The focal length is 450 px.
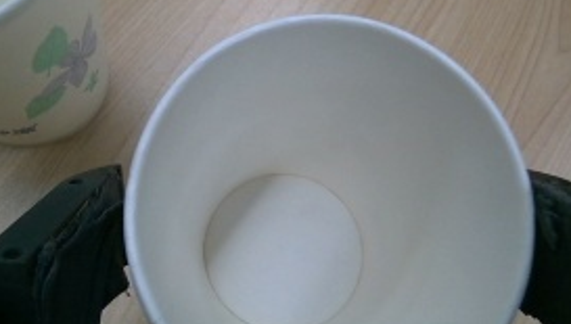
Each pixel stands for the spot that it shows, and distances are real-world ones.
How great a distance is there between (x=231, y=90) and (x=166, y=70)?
8.4cm

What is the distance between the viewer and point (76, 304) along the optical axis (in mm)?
69

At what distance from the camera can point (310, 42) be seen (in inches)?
3.47

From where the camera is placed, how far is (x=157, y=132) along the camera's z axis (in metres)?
0.077

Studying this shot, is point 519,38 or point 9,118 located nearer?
point 9,118

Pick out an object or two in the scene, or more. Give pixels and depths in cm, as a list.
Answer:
- upright paper cup (327, 216): 13.4 cm

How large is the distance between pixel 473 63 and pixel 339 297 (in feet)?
0.394

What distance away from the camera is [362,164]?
113 millimetres

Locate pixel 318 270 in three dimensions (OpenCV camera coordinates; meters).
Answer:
(0.009, 0.031, 0.128)

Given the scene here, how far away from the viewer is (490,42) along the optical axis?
19.7 centimetres

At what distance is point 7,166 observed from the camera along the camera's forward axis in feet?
0.476

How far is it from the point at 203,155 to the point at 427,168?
0.047 m

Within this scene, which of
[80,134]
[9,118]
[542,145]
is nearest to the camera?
[9,118]

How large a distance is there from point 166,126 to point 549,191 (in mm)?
68

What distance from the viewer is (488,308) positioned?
0.076 meters

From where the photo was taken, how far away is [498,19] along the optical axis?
201 mm

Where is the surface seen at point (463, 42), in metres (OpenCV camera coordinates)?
(0.073, -0.049, 0.194)
